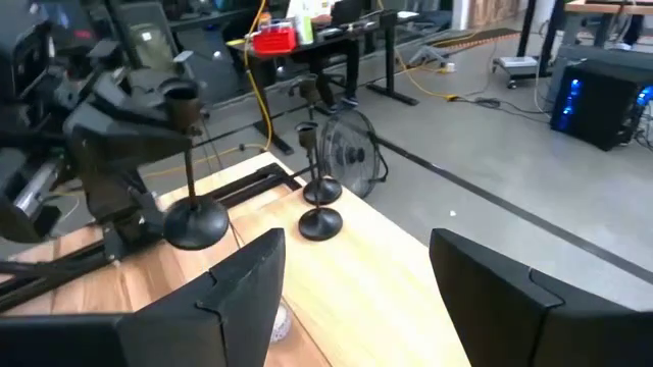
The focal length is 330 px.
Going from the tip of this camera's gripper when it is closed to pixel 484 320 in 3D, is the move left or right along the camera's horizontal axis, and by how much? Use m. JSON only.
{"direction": "right", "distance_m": 0.025}

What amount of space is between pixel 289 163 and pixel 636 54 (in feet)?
7.845

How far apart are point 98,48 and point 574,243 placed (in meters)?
2.018

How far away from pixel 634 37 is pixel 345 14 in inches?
87.39

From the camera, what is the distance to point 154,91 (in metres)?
0.276

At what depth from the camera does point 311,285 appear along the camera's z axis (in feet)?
1.397

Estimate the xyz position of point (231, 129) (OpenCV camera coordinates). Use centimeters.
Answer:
(-95.3, -50.8, 308.5)

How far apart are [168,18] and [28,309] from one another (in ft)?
11.084

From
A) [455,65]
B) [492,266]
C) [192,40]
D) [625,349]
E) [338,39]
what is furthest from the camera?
[455,65]

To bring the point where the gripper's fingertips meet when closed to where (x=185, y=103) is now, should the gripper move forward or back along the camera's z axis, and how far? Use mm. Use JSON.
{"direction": "forward", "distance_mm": 134}

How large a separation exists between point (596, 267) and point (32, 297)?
6.663 feet

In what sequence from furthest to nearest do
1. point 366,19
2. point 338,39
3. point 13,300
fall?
point 366,19 > point 338,39 > point 13,300

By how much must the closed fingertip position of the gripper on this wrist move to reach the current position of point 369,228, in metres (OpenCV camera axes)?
(0.044, 0.048, 0.389)

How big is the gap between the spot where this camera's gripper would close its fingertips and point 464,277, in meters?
0.034

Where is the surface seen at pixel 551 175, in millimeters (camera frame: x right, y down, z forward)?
(1396, -55, 2106)

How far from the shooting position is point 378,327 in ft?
1.211

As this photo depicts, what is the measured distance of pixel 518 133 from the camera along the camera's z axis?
2.555 m

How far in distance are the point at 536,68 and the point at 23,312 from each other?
3.833m

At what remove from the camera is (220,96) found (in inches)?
136.64

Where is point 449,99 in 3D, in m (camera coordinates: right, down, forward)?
(1.119, -0.821, 3.190)

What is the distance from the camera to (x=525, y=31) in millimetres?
3359

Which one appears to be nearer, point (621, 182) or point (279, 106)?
point (621, 182)

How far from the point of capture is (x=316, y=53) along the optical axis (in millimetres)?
2845

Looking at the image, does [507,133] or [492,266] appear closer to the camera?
[492,266]

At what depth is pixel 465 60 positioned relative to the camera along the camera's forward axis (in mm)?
4001

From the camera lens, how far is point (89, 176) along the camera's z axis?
23.8cm
